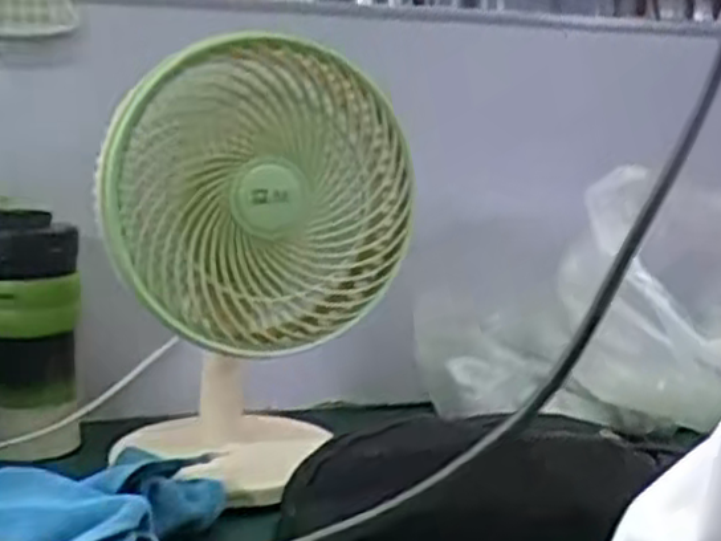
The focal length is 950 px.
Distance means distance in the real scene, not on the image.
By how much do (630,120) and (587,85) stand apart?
9.8 centimetres

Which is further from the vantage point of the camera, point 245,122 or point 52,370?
point 52,370

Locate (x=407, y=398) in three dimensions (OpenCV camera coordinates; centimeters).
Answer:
(5.0, 13.5, 100.2)

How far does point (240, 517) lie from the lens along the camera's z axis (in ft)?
2.26

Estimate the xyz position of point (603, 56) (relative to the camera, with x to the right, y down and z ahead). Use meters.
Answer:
(0.298, -0.262, 1.163)

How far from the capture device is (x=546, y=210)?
3.527ft

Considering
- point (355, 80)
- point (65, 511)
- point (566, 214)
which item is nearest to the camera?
point (65, 511)

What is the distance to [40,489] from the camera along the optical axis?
553 mm

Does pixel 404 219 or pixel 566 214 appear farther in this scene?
pixel 566 214

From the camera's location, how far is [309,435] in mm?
842

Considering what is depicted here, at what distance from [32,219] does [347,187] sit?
0.28 metres

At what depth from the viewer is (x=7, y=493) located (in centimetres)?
54.0

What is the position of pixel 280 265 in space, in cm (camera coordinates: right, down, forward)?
(-5.8, -0.3, 69.1)

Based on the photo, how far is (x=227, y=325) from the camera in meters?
0.72

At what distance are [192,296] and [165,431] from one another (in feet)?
0.56

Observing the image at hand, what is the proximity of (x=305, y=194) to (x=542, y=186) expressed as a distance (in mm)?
454

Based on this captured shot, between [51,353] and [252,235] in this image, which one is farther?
[51,353]

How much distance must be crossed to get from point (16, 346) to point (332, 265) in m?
0.29

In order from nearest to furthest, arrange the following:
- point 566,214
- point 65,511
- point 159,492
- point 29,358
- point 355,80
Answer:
point 65,511 → point 159,492 → point 355,80 → point 29,358 → point 566,214

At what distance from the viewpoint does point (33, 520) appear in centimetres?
52.6

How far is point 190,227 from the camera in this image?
685 mm

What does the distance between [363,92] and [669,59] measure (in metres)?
0.70

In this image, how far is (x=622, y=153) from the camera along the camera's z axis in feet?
3.83
